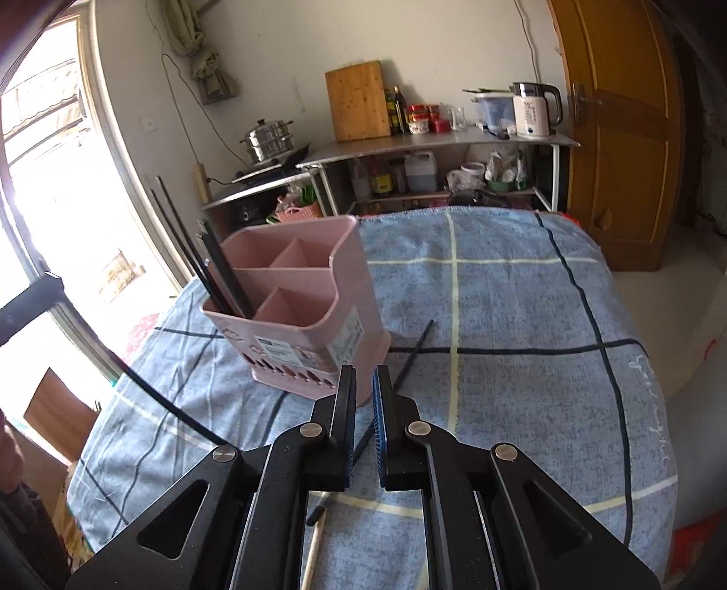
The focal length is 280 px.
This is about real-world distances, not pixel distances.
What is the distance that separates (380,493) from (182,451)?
225 mm

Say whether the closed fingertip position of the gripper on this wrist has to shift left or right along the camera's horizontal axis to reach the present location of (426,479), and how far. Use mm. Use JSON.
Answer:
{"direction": "right", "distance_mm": 17}

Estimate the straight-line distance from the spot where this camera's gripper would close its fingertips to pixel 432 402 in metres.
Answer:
0.124

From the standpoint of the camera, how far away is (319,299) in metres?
0.224

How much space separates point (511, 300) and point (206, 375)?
38.5 centimetres

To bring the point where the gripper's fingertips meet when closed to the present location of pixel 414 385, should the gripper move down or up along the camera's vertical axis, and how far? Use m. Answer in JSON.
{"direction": "down", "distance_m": 0.037}

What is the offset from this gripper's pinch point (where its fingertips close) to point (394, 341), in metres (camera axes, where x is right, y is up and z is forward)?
(0.034, -0.002, 0.162)

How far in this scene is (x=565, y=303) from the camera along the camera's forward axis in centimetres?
25.8

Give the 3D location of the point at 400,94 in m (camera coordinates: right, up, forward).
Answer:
(0.199, 1.061, 1.108)

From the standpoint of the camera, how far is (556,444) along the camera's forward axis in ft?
0.527

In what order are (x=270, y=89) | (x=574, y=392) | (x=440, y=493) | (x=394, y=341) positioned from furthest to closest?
(x=270, y=89), (x=394, y=341), (x=574, y=392), (x=440, y=493)

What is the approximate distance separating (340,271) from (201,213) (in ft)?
4.903

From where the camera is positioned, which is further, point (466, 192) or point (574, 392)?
point (466, 192)

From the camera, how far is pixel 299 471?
0.062 meters

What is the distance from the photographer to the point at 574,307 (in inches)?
9.86

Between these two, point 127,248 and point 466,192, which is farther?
point 127,248

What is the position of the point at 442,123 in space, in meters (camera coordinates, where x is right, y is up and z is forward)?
(0.394, 0.877, 1.106)

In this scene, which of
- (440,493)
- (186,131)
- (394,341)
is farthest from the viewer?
(186,131)

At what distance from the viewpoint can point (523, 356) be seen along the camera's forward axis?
0.233 m

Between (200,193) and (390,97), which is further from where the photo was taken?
(200,193)

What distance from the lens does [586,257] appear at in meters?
0.303

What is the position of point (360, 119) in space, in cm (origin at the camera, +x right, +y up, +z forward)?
(-0.4, 96.5, 122.7)

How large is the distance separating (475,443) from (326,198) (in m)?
1.199

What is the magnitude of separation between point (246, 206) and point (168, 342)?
1.228 m

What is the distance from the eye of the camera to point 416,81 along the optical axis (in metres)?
1.065

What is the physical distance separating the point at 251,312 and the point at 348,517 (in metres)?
0.177

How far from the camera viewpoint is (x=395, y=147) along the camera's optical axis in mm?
1005
